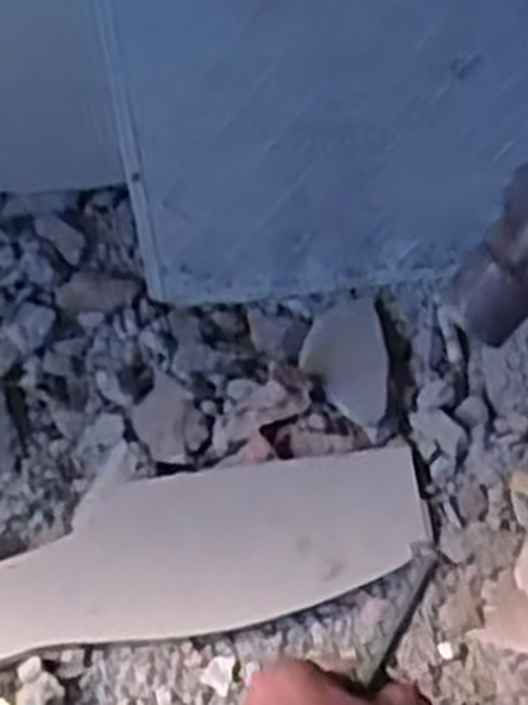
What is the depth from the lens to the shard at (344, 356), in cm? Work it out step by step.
Edge pixels: (349, 298), (365, 431)
True size parallel to the image plane: about 7.4 cm
Apparent size = sqrt((365 - 349)^2 + (431 - 298)^2) = 134 px
Focal length: about 1190 px
Depth = focal length * true size / apparent size = 1190 * 7.4 / 134 = 65.7 cm
